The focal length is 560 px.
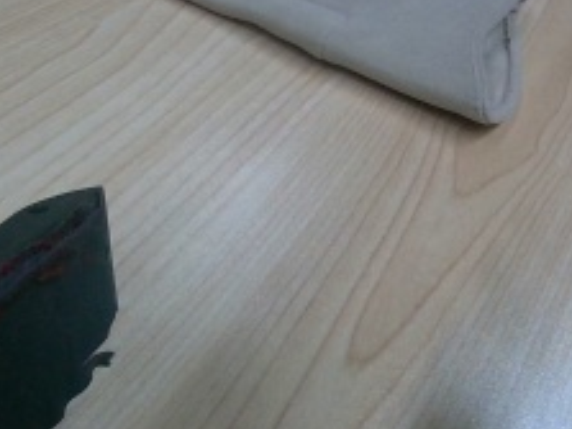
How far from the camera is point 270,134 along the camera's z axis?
0.535 feet

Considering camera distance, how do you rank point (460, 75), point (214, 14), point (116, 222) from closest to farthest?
1. point (116, 222)
2. point (460, 75)
3. point (214, 14)

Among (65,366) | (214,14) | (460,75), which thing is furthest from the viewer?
(214,14)

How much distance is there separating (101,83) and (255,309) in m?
0.089

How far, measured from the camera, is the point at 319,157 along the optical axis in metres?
0.159

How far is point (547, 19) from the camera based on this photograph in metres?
0.207

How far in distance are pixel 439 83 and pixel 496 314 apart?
73 millimetres

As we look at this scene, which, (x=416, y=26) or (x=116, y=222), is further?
(x=416, y=26)

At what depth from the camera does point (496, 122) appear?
16.5cm

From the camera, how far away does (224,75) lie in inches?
6.97

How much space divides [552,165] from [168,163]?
0.369 feet

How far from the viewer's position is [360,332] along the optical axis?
128 mm

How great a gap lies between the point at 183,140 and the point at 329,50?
5.7 cm

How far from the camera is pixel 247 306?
13.0cm

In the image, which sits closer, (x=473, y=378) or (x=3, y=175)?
(x=473, y=378)

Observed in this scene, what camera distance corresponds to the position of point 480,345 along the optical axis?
0.127m

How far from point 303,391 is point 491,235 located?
0.066 metres

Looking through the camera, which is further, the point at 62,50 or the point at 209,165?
the point at 62,50

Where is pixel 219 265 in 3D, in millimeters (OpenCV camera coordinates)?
(-16, 12, 136)

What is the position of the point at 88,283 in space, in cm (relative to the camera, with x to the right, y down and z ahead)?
(-2.8, 1.0, 8.1)

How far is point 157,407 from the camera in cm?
11.6

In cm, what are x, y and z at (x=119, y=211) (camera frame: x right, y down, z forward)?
(-4.2, -0.1, 14.4)

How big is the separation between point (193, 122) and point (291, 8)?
58 mm
